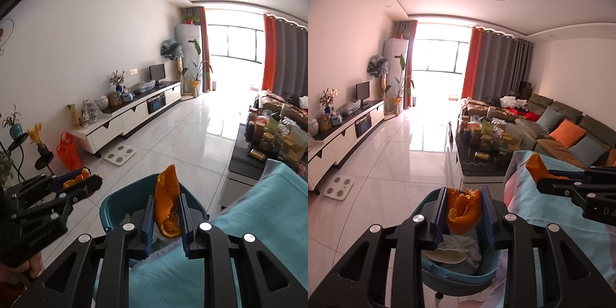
For this image, determine the depth of the point at x=145, y=47.
=> 78.2 inches.
For this image, determine the depth of the teal tablecloth at x=271, y=225.
=> 6.2 inches.
For this image, determine the depth of the point at x=153, y=207.
=> 3.9 inches.
For this image, determine the depth of the point at x=212, y=77.
=> 122.0 inches.
For this image, determine the depth of the point at x=134, y=166.
=> 54.9 inches.
For this image, determine the depth of the point at x=248, y=180.
=> 24.3 inches.
What is the depth value of the point at x=190, y=247?
=> 2.5 inches.
